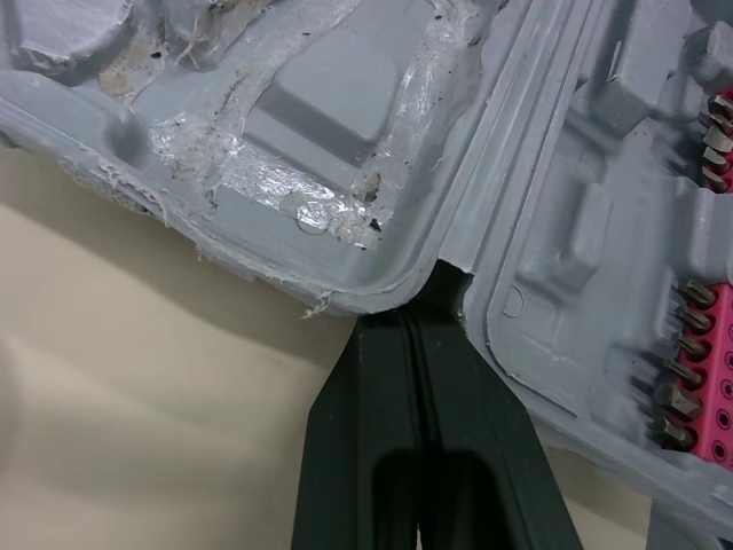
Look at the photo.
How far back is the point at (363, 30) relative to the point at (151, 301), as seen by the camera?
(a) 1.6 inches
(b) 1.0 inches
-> (b) 1.0 inches
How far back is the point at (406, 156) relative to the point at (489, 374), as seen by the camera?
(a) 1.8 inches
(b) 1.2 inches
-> (a) 1.8 inches
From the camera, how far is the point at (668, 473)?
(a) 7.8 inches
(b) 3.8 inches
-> (b) 3.8 inches
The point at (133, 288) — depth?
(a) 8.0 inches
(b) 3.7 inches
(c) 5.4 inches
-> (b) 3.7 inches
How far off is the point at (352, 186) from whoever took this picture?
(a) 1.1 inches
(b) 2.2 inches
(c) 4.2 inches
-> (c) 4.2 inches
